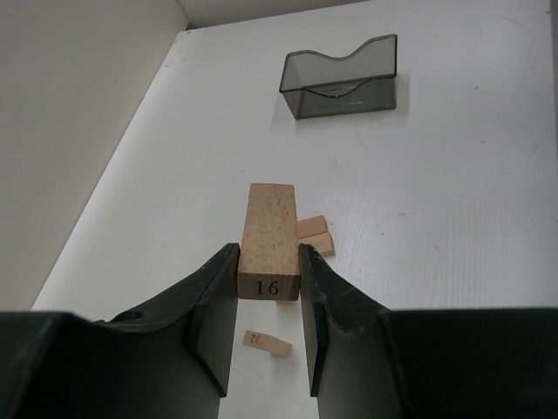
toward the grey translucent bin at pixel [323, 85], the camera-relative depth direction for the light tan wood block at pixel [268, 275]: farther
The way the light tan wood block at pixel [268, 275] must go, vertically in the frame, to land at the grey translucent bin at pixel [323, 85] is up.
